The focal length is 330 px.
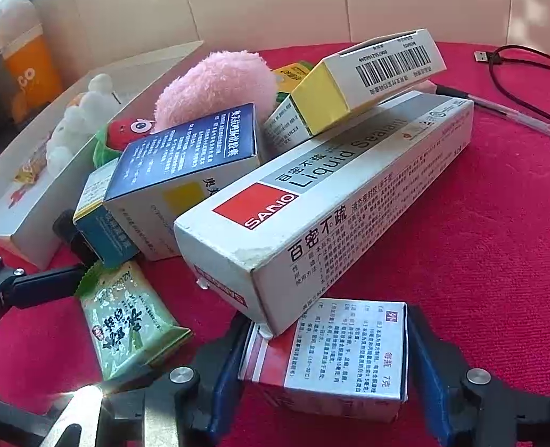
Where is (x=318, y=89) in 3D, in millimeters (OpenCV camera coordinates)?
(14, -48, 109)

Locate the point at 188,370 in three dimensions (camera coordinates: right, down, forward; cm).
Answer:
(-2.5, 3.9, 8.1)

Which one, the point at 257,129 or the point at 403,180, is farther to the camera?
the point at 257,129

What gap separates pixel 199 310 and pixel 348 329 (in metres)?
0.084

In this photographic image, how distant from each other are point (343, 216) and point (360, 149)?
0.036 m

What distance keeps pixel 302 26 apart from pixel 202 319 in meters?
0.352

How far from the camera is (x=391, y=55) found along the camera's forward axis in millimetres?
103

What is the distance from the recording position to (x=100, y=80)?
276 mm

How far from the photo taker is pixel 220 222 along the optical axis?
0.097 m

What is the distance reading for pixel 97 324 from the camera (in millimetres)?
145

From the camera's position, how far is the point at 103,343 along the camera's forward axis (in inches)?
5.35

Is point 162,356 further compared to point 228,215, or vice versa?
point 162,356

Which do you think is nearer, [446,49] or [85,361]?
[85,361]

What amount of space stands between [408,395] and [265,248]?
0.077m

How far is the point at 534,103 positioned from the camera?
0.196m

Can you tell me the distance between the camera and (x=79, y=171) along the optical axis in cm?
22.7

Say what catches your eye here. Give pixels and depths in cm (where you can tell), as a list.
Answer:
- long white box [332, 201]: 9.5 cm
- orange cup [29, 73]

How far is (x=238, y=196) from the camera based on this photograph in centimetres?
10.8
